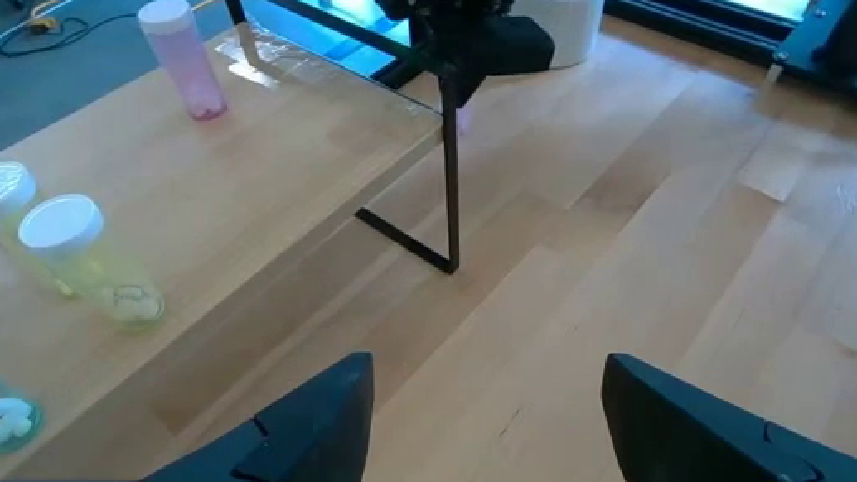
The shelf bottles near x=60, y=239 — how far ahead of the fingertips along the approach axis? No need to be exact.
I'd say 9 centimeters.

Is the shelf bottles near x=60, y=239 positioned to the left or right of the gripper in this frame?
Left, no doubt.

